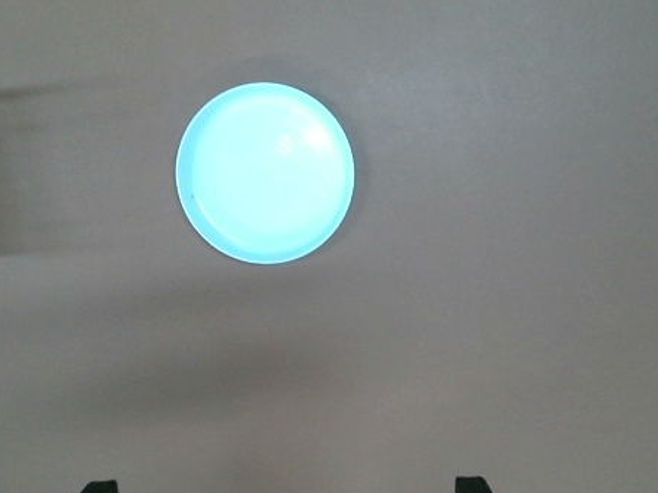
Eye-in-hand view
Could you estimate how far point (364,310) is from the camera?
About 24.7 inches from the camera.
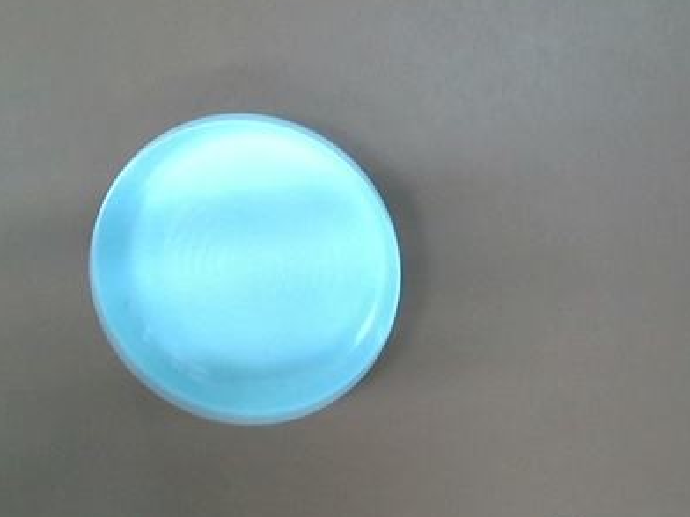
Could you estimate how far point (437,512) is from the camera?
About 17.5 inches from the camera.
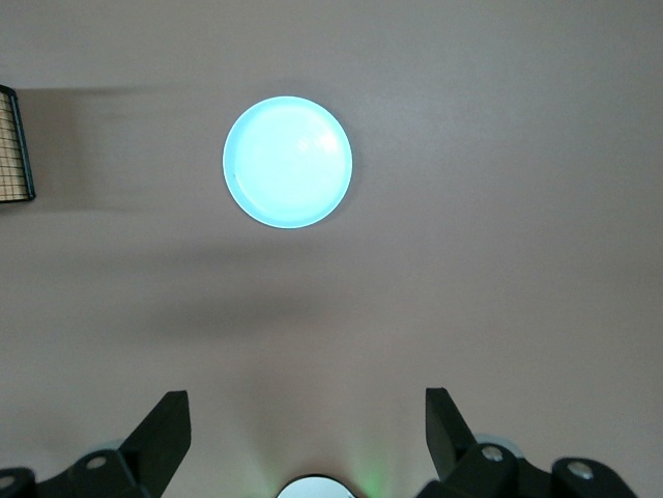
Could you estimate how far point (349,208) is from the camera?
About 23.7 inches from the camera.
